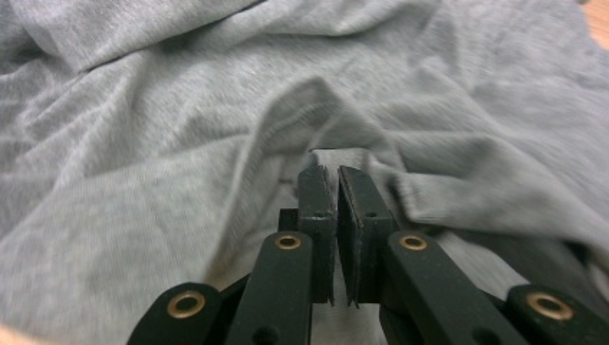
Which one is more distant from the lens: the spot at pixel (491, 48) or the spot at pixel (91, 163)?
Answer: the spot at pixel (491, 48)
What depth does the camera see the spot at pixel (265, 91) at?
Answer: about 6.1 inches
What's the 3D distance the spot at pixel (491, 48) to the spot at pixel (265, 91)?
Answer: about 4.9 inches
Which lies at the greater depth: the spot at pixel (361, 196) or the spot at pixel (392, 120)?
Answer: the spot at pixel (392, 120)
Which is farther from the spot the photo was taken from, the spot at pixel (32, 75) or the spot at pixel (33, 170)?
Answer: the spot at pixel (32, 75)
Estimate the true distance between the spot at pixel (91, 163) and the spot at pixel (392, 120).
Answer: about 4.9 inches
